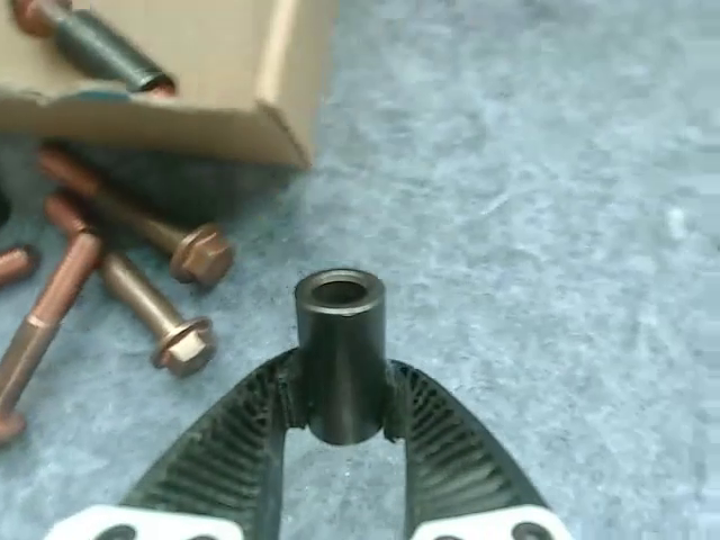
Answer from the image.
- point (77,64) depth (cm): 15.7
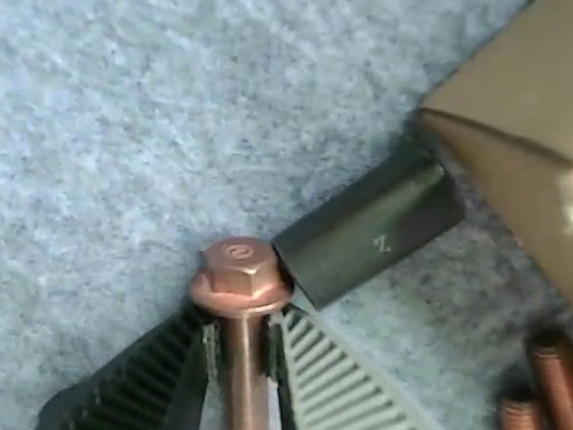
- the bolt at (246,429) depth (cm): 11.6
